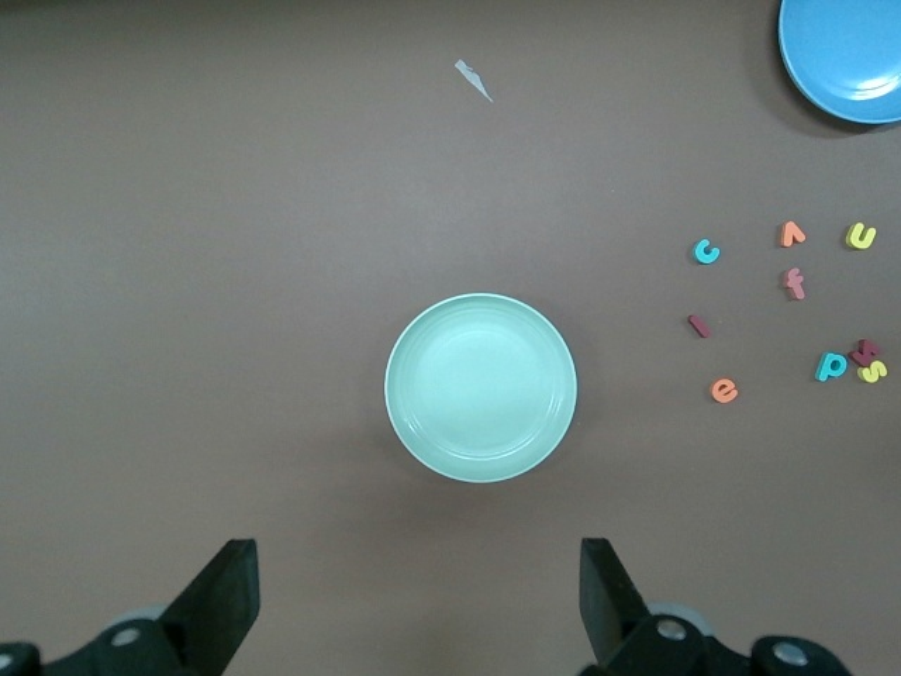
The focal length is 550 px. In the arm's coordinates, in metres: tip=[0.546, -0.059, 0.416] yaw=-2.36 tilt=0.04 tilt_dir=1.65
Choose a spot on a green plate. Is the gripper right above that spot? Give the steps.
Green plate: pixel (482, 386)
Where the gripper would land: (455, 356)
Offset right in the picture ≈ 0.028 m
Offset up in the picture ≈ -0.032 m
Picture right, in the arm's axes = (cos(yaw), sin(yaw)) = (cos(-2.36), sin(-2.36)) = (-0.710, -0.704)
Picture up, in the arm's axes = (-sin(yaw), cos(yaw)) = (0.704, -0.710)
Move = offset right × picture right + offset up × picture up = 0.028 × (-0.710, -0.704) + (-0.032) × (0.704, -0.710) = (-0.042, 0.003) m
Goal = tip + move = (0.546, -0.059) + (-0.042, 0.003) = (0.504, -0.056) m
Distance to move = √((-0.042)² + 0.003²) = 0.042 m
Lined up (within 0.02 m)? 0.042 ≥ 0.02, so no
